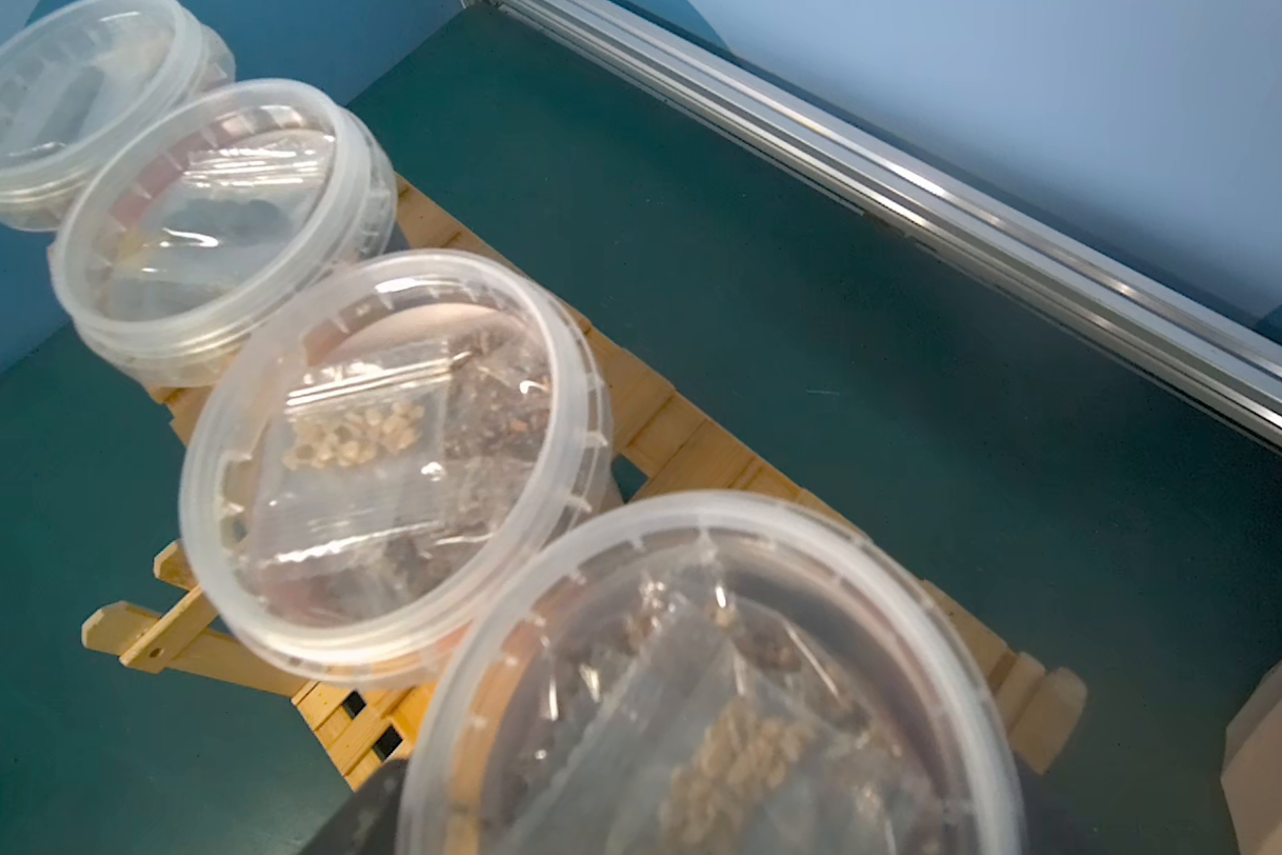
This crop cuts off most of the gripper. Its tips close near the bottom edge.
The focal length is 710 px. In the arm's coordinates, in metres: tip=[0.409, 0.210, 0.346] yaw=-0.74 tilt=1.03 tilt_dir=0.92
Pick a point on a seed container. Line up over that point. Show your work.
Seed container: pixel (712, 791)
Spot straight below the gripper: (677, 802)
Offset right in the image ≈ 0.006 m
Offset up in the image ≈ 0.001 m
Image right, in the arm's axes = (cos(yaw), sin(yaw)) = (cos(-0.74), sin(-0.74)) = (0.738, -0.674)
Image up, in the arm's axes = (-sin(yaw), cos(yaw)) = (0.674, 0.738)
Move = offset right × image right + offset up × image up = 0.006 × (0.738, -0.674) + 0.001 × (0.674, 0.738) = (0.005, -0.003) m
Goal = tip + move = (0.409, 0.210) + (0.005, -0.003) = (0.414, 0.207) m
Length of the move = √(0.005² + (-0.003)²) = 0.006 m
Lined up before the move (within 0.02 m)? 0.006 < 0.02, so yes
